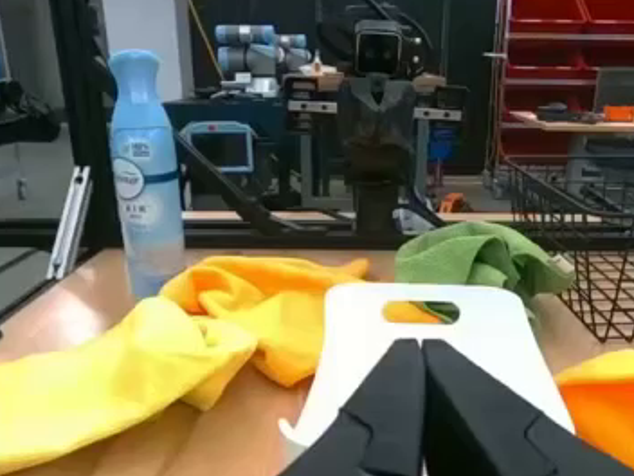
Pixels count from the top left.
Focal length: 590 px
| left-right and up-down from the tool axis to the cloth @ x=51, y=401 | 22.2 cm left / 16.7 cm down |
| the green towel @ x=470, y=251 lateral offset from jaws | 8.3 cm right |
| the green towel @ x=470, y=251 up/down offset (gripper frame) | 12.7 cm down |
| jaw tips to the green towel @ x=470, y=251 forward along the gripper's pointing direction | 41.7 cm |
